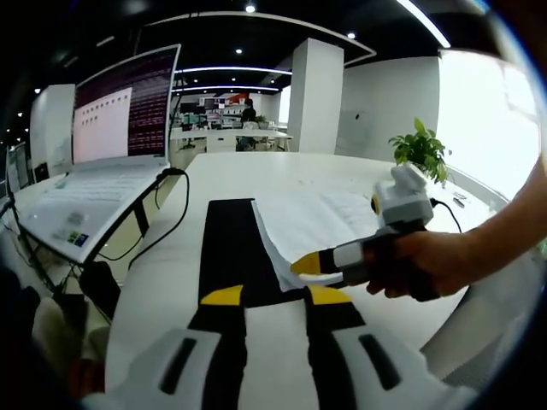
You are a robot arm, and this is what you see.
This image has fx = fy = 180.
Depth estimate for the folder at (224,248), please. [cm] around 30.4 centimeters
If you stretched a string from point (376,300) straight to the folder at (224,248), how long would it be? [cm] around 26.8 centimeters
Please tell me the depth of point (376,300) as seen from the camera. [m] around 0.211 meters
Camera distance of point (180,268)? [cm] around 24.7 centimeters
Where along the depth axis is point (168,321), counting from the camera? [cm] around 16.2 centimeters
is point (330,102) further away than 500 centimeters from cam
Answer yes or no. no
